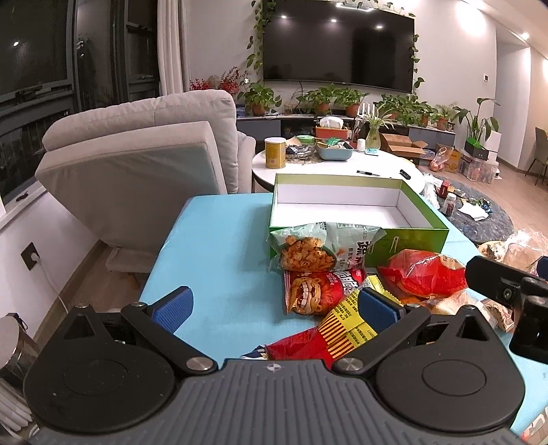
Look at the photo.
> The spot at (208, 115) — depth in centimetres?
54.0
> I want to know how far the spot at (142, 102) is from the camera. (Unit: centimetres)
51.9
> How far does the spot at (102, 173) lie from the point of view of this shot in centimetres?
50.0
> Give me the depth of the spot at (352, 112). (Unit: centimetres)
223.4
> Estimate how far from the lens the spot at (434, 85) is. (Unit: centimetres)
209.2
